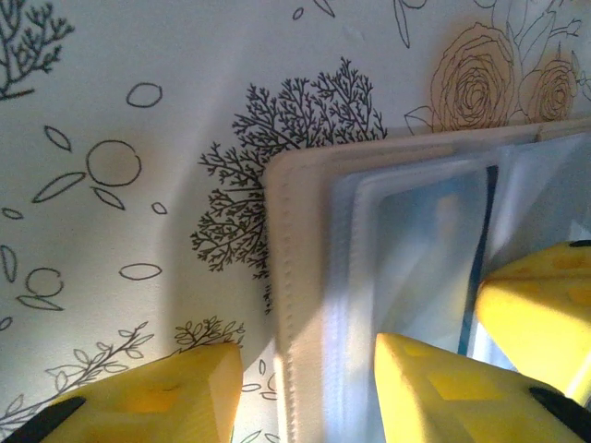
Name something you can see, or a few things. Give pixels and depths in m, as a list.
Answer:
- table (139, 111): 0.066 m
- card holder (305, 212): 0.085 m

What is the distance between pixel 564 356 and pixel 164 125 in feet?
0.382

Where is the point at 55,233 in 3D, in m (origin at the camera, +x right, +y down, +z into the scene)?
(-0.045, 0.002, 0.065)

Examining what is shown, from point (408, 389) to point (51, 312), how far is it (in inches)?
2.72

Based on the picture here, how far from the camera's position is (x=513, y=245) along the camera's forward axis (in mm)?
134

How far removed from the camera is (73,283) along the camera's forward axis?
6.9cm

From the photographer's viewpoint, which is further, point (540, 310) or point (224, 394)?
point (540, 310)

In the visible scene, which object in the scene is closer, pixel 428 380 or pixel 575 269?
pixel 428 380

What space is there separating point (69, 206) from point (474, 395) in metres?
0.084

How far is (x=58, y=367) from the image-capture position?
0.072 metres

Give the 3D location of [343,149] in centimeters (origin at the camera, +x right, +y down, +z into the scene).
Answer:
(1.1, -1.8, 8.6)

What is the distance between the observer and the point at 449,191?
106 mm

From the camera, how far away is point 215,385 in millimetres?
74

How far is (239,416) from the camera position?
0.325 feet

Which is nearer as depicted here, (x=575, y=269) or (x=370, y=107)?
(x=370, y=107)

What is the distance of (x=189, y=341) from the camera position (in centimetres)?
8.5

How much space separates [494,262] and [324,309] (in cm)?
7.3

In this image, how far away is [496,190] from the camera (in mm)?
118
